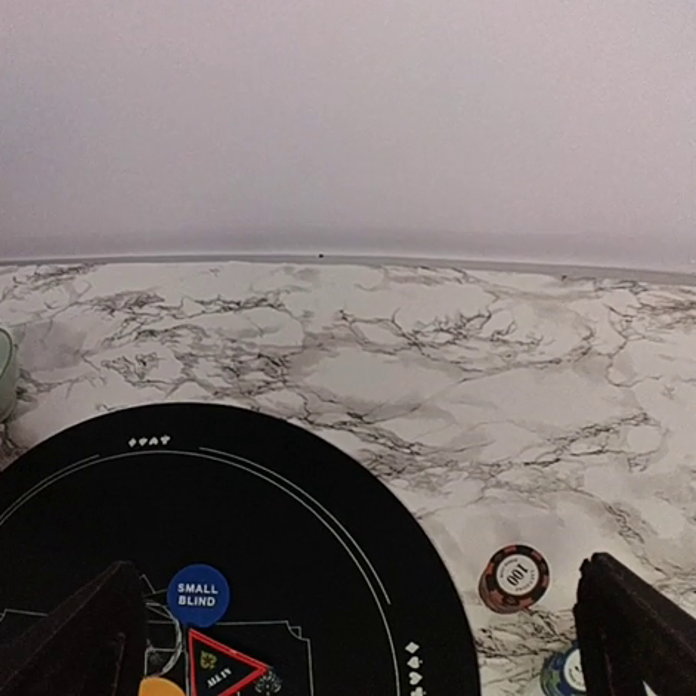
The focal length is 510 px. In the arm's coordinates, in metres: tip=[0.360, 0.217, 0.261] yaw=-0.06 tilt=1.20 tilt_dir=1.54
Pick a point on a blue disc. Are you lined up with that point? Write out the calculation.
Blue disc: at (197, 596)
Spot straight below the gripper: (393, 680)
Gap right in the image ≈ -0.138 m
Gap up in the image ≈ 0.058 m
Image right, in the arm's axes = (cos(yaw), sin(yaw)) = (cos(-0.06), sin(-0.06)) = (0.998, -0.060)
Image up, in the arm's axes = (-sin(yaw), cos(yaw)) = (0.060, 0.998)
Move = gap right × image right + gap up × image up = -0.138 × (0.998, -0.060) + 0.058 × (0.060, 0.998) = (-0.134, 0.066) m
New position = tip + move = (0.360, 0.217) + (-0.134, 0.066) = (0.226, 0.283) m
Length of the move = √((-0.134)² + 0.066²) = 0.149 m
Lined up (within 0.02 m)? 0.149 ≥ 0.02, so no
